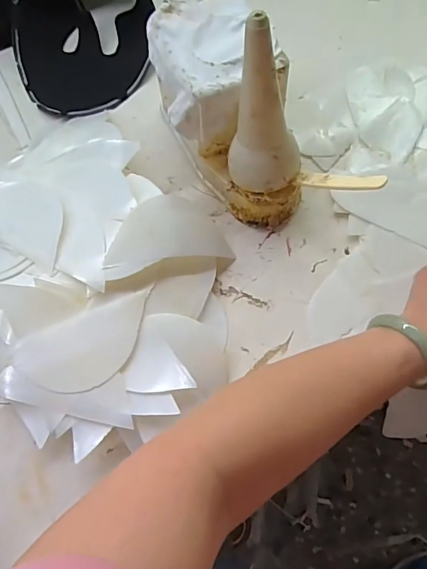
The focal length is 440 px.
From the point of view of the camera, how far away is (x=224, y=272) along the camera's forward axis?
45.0 cm

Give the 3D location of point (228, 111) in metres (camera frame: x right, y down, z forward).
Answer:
(0.014, -0.163, 0.409)

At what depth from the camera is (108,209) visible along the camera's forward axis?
1.399ft

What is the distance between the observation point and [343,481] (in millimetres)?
1017

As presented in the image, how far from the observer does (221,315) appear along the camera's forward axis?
0.431 metres

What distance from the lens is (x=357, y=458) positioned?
1034 millimetres

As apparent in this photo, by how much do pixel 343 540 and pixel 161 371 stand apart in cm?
83.4

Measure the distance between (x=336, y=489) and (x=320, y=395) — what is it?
0.866 m

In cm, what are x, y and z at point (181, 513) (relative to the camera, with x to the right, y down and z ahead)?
(-1.6, 11.2, 21.8)

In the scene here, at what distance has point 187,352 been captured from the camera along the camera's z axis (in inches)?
15.87

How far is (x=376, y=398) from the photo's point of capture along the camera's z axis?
30.8cm

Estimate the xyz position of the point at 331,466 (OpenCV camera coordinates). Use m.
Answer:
(0.281, 0.430, 1.032)

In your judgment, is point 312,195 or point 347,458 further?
point 347,458

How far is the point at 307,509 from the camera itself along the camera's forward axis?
99.3 centimetres

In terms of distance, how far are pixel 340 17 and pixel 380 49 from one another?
7.1 centimetres

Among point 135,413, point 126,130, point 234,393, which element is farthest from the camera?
point 126,130

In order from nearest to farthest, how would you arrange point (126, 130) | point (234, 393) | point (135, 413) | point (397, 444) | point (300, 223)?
point (234, 393), point (135, 413), point (300, 223), point (126, 130), point (397, 444)

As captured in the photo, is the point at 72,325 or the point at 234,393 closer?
the point at 234,393

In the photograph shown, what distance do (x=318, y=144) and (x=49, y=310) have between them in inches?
13.47

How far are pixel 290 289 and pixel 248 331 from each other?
0.062 m

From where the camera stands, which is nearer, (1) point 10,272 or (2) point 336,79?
(1) point 10,272

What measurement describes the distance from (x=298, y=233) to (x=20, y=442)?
0.332 meters

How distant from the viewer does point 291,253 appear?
0.456m
